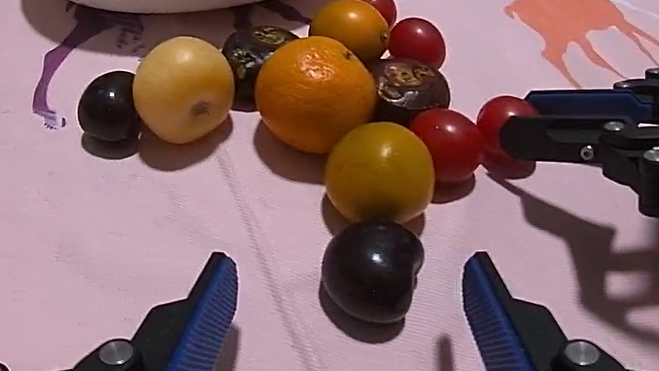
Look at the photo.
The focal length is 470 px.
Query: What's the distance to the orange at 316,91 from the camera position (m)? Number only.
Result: 0.162
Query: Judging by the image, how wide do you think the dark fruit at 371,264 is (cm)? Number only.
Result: 2.9
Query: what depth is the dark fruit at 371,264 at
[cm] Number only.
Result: 13.2
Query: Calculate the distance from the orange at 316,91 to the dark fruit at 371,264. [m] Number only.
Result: 0.064
